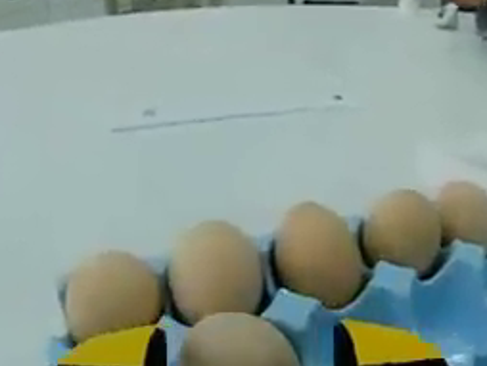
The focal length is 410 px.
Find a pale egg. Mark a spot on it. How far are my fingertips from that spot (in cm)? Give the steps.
Where the fingertips would meet: pixel (232, 294), depth ≈ 12.4 cm
Pale egg: pixel (215, 273), depth ≈ 15.5 cm
Ahead = object depth - fingertip depth = 15.5 - 12.4 = 3.1 cm
Right of the fingertips ≈ -0.7 cm
Down from the fingertips ≈ 0.3 cm
Distance = √(ahead² + right² + down²) = √(3.1² + (-0.7)² + 0.3²) = 3.2 cm
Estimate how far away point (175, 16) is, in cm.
88.4
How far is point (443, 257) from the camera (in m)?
0.177
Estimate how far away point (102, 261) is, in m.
0.154
